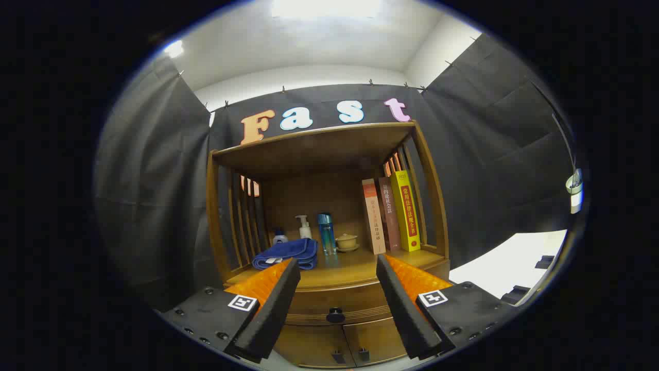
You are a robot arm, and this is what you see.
[request] the wooden cabinet at pixel 329,154 further than 1000 mm from cam
[reply] No
[request] Could you check if the folded blue cloth is closer to the camera than 800 mm?
[reply] Yes
[request] Check whether the white pump bottle lies at a greater depth than point 360,90.
[reply] No
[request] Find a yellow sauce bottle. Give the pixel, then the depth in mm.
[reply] I'd need a view that shows the yellow sauce bottle, and this one doesn't.
